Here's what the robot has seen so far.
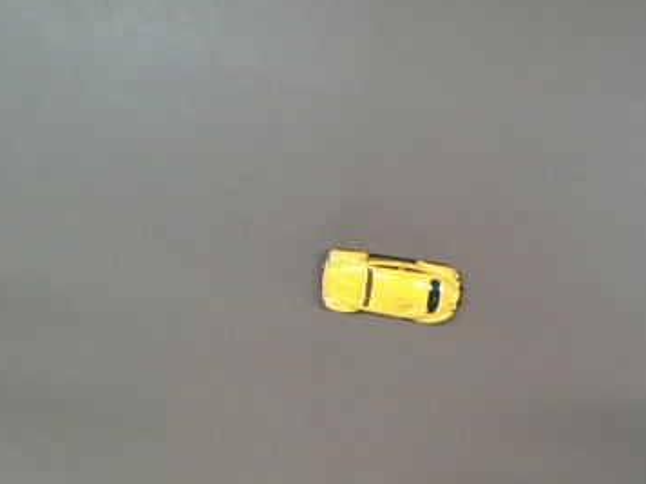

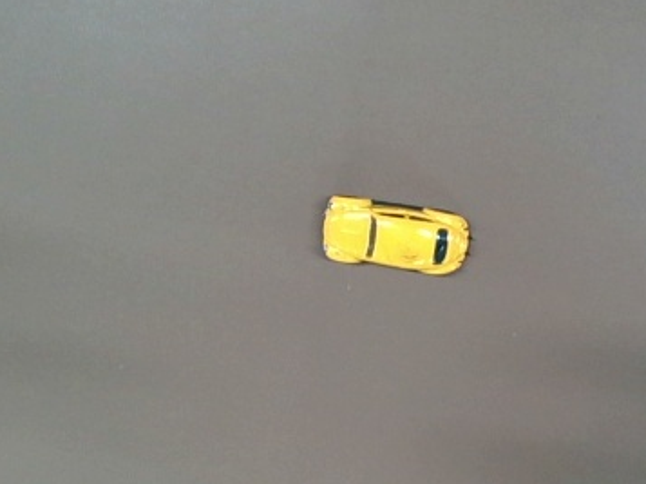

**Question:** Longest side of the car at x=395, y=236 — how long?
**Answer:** 10.7 cm.

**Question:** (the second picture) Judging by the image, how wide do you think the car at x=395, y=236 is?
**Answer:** 4.6 cm.

